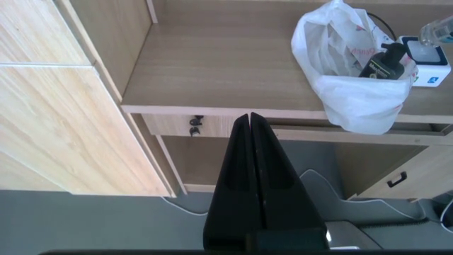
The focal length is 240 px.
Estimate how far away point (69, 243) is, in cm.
107.4
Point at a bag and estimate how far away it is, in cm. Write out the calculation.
Position in the image: (338, 38)
Endpoints: (301, 18), (395, 116)
Size in pixels = √((395 − 301)² + (116 − 18)²) = 136 px
Actual size ≈ 34.2 cm
Depth = focal length × actual size / size in pixels = 240 × 34.2 / 136 = 60.4 cm
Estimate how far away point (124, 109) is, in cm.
57.1
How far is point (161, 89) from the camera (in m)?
0.584
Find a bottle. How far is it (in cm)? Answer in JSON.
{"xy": [384, 68], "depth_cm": 48.8}
